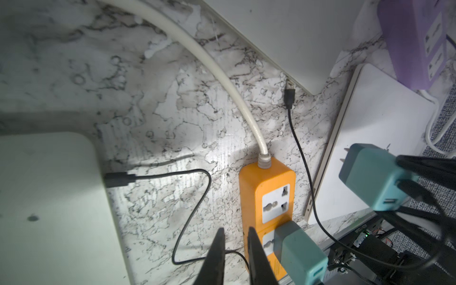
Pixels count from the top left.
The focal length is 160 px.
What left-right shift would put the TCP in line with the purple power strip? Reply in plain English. Compared with the fingertips, the purple power strip sits off to the side by 19.0 cm right.
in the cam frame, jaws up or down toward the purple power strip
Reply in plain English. For pointing at the purple power strip, the required shift in the wrist image is up.
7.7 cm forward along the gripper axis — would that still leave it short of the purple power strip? yes
